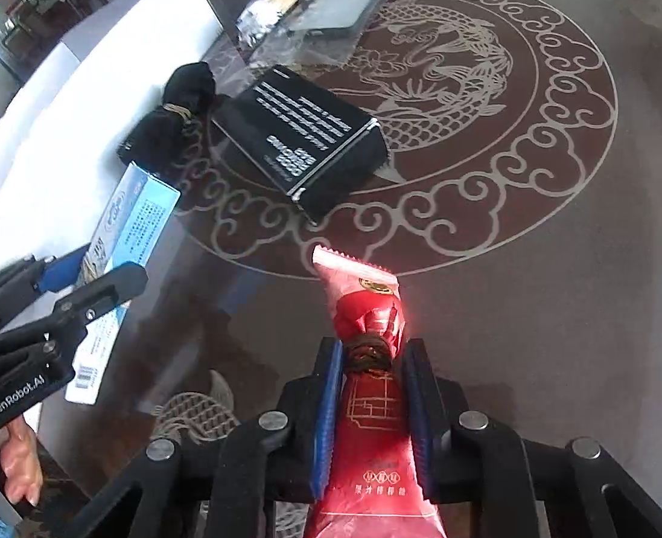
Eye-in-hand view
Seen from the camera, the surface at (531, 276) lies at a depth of 159 millimeters.
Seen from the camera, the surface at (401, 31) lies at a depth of 260 millimeters.
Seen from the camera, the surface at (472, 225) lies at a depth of 180 millimeters.
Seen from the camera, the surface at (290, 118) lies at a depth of 202 millimeters.
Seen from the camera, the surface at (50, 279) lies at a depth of 184 millimeters.
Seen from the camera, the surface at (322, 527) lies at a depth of 80 millimeters.
